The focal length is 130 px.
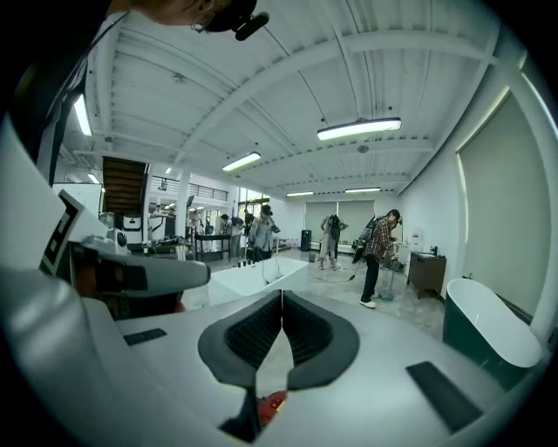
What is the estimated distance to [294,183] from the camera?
5152 millimetres

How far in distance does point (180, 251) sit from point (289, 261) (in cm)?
295.8

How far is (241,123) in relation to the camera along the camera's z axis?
1.928m

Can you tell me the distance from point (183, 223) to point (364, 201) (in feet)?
21.206

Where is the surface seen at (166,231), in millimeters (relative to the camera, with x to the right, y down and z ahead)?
(-3289, 202, 3084)

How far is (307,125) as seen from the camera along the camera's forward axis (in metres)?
1.940

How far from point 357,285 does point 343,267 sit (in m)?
1.365

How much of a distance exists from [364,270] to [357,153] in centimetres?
322.6

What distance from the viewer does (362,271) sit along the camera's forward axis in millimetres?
3372

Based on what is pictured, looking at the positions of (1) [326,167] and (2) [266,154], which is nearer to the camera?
(2) [266,154]

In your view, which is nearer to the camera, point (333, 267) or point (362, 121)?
point (362, 121)

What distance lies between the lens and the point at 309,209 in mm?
6012

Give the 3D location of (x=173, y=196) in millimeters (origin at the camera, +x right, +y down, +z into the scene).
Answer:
(-6562, -1702, 6649)

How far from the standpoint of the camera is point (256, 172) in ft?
12.215

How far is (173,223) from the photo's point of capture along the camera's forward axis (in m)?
3.225

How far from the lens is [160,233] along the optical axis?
2979mm

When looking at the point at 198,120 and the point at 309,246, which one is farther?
the point at 309,246

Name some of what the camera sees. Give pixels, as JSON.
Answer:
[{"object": "red vacuum", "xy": [271, 405]}]
